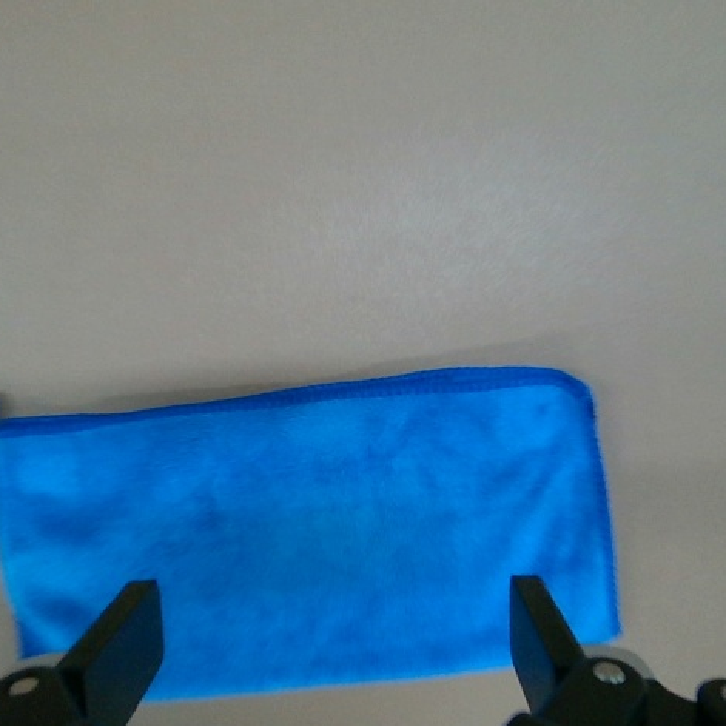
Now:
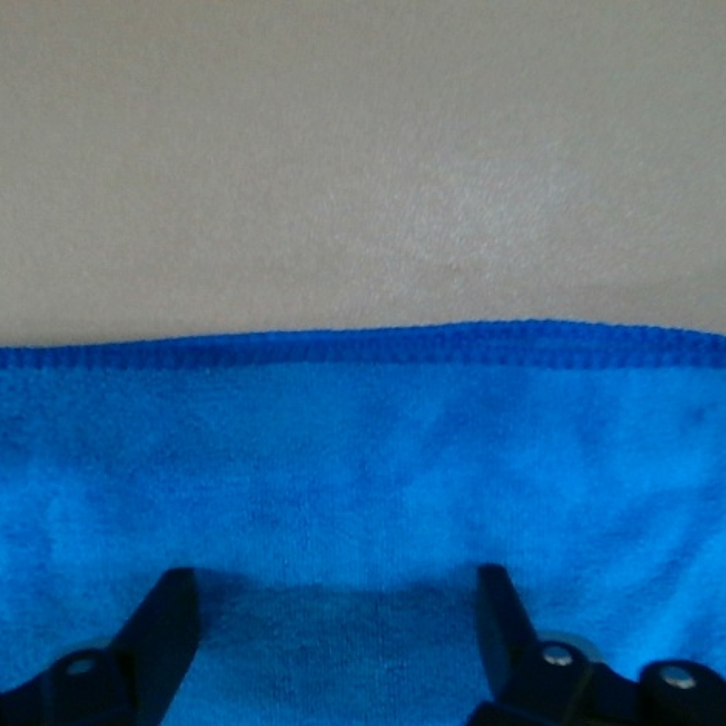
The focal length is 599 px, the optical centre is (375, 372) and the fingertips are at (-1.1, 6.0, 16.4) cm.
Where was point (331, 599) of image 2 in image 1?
[359, 519]
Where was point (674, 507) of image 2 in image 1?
[534, 459]
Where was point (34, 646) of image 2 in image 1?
[210, 554]
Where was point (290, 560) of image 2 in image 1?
[336, 500]
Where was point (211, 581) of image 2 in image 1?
[297, 515]
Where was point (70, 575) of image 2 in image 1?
[225, 516]
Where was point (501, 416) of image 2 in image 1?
[437, 419]
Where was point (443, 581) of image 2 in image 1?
[416, 505]
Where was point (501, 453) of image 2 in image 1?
[439, 437]
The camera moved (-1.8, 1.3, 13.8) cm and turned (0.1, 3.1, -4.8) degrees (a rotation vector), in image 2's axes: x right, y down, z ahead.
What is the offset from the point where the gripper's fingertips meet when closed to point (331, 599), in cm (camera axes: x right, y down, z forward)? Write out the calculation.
Match in image 1: (359, 519)
Lens distortion: small
Corrected for the turn = (359, 519) rotated by (-0.1, -3.1, 4.8) degrees = (314, 517)
Disparity in y = 517 - 599 = -82 px
Pixels from centre = 517 - 372 = 145 px
Depth = (focal length × move down - pixels from centre × move ahead) / disparity = (599 × 1.3 - 145 × 13.8) / (-82) = (778.7 - 2001) / (-82) = -1222.3 / (-82) = 14.9 cm
Right of the camera = (x - centre x) × depth / focal length = (331 - 375) × 14.9 / 599 = -1.1 cm
Down from the camera = (y - centre y) × depth / focal length = (599 - 372) × 14.9 / 599 = 5.6 cm
From the fingertips = (right, down, depth) - fingertips = (-1.1, 5.6, 14.9) - (-1.1, 6.0, 16.4) = (0.0, -0.4, -1.5) cm
If I closed now, would that point be between the fingertips? yes
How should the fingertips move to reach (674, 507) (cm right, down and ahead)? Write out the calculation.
Match in image 1: (534, 459)
Lens distortion: small
Corrected for the turn = (534, 459) rotated by (-0.1, -3.1, 4.8) degrees = (492, 470)
Disparity in x = 492 - 674 = -182 px
Pixels from centre = 492 - 375 = 117 px
Depth = (focal length × move right - pixels from centre × move ahead) / disparity = (599 × (-1.8) - 117 × 13.8) / (-182) = (-1078.2 - 1614.6) / (-182) = -2692.8 / (-182) = 14.8 cm
Right of the camera = (x - centre x) × depth / focal length = (674 - 375) × 14.8 / 599 = 7.4 cm
Down from the camera = (y - centre y) × depth / focal length = (507 - 372) × 14.8 / 599 = 3.3 cm
From the fingertips = (right, down, depth) - fingertips = (7.4, 3.3, 14.8) - (-1.1, 6.0, 16.4) = (8.5, -2.7, -1.6) cm
If I closed now, would that point be between the fingertips? no
